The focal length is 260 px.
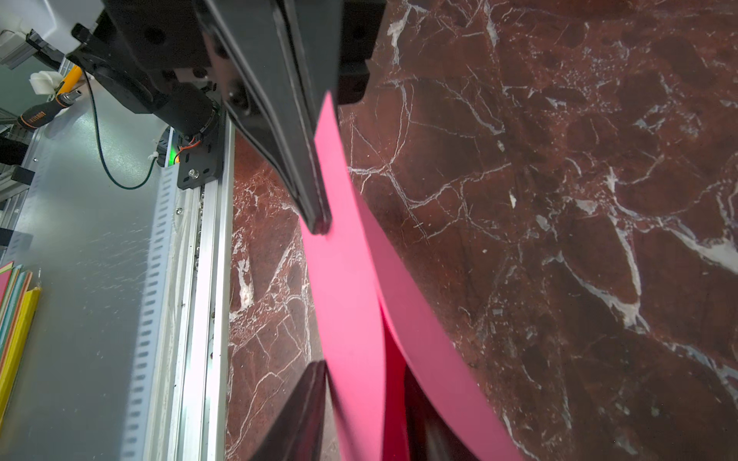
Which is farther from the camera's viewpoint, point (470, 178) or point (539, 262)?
point (470, 178)

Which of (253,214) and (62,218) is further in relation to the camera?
(62,218)

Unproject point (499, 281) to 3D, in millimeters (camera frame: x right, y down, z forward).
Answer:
(107, 39, 203)

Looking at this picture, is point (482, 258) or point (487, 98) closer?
point (482, 258)

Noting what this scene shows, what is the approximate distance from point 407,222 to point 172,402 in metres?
0.296

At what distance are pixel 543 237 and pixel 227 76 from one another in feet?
0.743

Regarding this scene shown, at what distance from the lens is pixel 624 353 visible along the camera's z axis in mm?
166

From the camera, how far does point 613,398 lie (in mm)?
162

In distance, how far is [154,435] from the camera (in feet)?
0.863

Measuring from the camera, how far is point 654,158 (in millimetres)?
192

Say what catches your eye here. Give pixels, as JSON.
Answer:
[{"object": "paper", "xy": [351, 299]}]

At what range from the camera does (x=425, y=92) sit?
280mm

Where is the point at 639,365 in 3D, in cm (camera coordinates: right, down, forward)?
(17.4, 8.1, 16.2)

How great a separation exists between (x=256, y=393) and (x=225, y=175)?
0.249 metres

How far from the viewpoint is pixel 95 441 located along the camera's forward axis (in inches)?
11.19

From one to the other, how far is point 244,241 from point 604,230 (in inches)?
13.22

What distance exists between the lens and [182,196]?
36.0cm

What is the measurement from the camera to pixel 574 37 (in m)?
0.241
